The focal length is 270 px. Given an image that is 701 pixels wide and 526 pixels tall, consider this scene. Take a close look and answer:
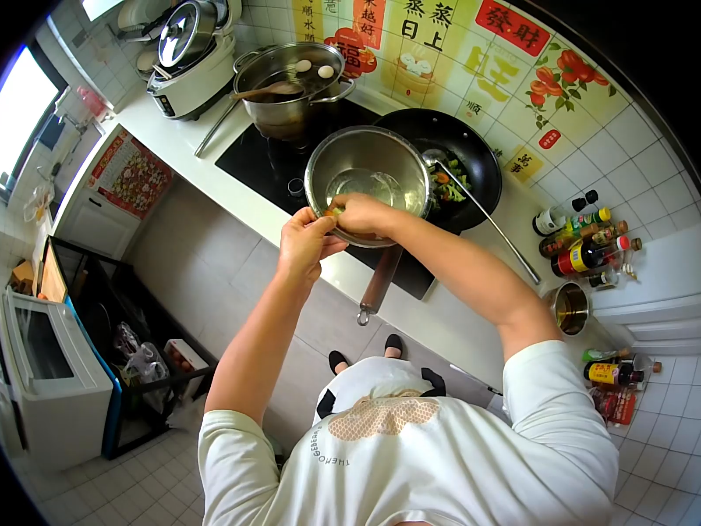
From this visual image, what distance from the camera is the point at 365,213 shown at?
1.173 feet

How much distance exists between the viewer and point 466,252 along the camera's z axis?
29.3 cm

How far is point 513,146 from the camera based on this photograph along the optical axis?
565 mm

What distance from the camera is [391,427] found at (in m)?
0.264

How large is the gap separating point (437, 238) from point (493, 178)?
14.53 inches

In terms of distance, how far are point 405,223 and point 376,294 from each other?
0.455 ft

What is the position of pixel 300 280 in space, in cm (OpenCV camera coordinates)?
(-6.1, 2.1, 32.7)

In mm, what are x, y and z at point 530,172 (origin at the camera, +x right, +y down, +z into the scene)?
(487, -258, 590)

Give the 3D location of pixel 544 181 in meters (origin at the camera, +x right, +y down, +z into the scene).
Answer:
(0.718, -0.316, 0.785)

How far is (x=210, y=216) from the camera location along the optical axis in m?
1.328

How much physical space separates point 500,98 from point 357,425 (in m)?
0.696

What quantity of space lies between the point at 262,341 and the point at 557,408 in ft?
1.059

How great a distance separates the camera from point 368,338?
1.283 meters

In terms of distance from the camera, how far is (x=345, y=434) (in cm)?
25.9

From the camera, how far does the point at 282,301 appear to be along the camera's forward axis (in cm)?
31.2

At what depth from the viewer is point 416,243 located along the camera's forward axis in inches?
13.01

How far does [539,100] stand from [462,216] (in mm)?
345
